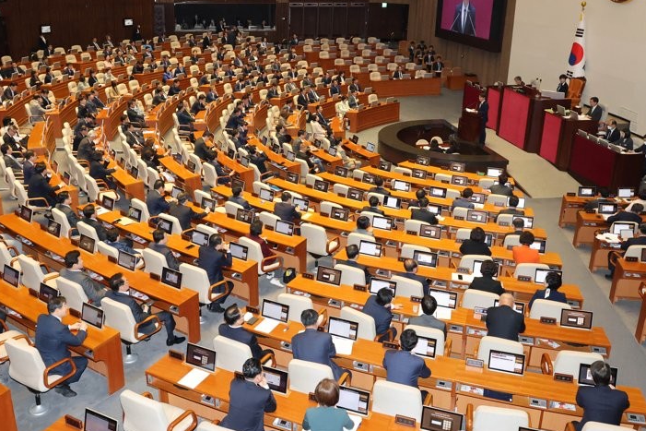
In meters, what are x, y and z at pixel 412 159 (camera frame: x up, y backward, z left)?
(1.65, -19.37, -2.60)

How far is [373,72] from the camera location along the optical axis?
92.4 feet

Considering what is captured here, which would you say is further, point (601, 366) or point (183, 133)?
point (183, 133)

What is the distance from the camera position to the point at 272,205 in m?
12.8

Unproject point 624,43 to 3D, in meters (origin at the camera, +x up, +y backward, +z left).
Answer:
(4.92, -19.25, -8.62)

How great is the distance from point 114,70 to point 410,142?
12.1 meters

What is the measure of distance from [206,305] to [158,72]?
1774 cm

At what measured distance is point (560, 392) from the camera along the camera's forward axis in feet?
23.2

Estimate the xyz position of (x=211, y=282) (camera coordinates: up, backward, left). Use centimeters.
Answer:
(-99, -971, 165)

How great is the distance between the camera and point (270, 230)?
11506mm

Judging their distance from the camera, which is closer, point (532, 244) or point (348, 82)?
point (532, 244)

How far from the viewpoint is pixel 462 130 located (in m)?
21.0

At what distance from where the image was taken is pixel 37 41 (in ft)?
91.6

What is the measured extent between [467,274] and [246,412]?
194 inches

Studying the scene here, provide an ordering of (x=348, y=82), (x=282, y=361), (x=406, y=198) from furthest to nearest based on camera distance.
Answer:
(x=348, y=82) → (x=406, y=198) → (x=282, y=361)

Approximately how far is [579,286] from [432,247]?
2.79m

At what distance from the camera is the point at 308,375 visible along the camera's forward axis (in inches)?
270

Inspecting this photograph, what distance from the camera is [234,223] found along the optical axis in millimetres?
11590

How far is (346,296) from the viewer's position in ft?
29.7

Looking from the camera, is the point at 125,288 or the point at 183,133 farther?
the point at 183,133

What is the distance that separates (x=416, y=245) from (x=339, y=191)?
10.9 ft

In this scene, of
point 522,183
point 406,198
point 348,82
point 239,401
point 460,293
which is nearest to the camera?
point 239,401

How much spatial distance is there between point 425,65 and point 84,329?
25367mm
